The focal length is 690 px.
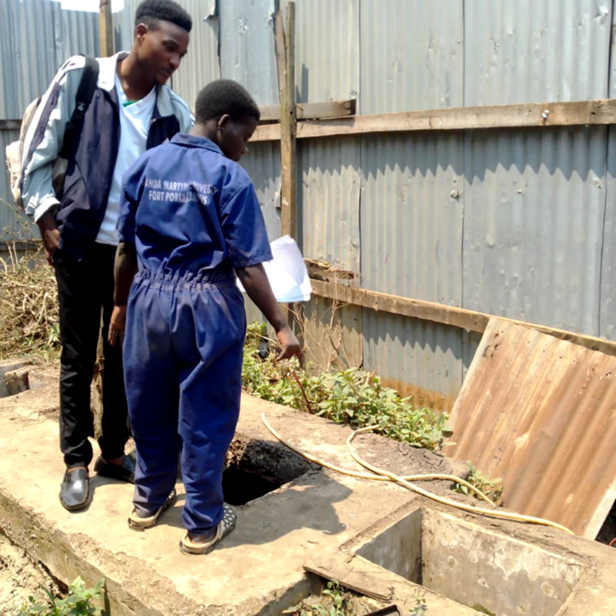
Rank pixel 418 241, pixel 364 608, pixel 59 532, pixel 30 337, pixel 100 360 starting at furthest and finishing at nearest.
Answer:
1. pixel 30 337
2. pixel 418 241
3. pixel 100 360
4. pixel 59 532
5. pixel 364 608

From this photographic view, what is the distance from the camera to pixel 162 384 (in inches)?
108

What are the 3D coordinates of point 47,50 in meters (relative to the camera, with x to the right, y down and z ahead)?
(-3.18, -3.15, 8.49)

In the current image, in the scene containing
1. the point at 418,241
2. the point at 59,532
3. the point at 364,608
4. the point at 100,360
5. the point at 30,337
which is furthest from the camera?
the point at 30,337

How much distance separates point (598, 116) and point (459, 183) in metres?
1.07

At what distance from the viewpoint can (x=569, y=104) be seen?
3.99 m

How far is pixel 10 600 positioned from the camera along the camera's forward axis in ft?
10.6

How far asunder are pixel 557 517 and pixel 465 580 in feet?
3.19

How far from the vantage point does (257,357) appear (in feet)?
20.0

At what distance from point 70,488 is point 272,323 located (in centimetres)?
135

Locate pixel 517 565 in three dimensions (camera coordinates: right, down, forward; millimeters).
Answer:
(863, 1062, 2869)

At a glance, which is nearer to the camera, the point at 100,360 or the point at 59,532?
the point at 59,532

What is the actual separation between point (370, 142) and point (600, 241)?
1.98 meters

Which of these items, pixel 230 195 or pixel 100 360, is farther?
pixel 100 360

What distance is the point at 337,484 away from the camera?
3.42m

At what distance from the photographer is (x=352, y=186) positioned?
18.2 ft

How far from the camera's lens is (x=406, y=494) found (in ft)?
10.8

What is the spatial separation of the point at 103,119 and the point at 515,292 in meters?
2.78

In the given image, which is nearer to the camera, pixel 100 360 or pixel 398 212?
pixel 100 360

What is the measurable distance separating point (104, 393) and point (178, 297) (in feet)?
3.55

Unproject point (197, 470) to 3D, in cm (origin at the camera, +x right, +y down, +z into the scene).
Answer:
(-43, 63, 268)

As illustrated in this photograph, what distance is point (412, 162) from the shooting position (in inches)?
198

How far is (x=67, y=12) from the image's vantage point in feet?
28.0
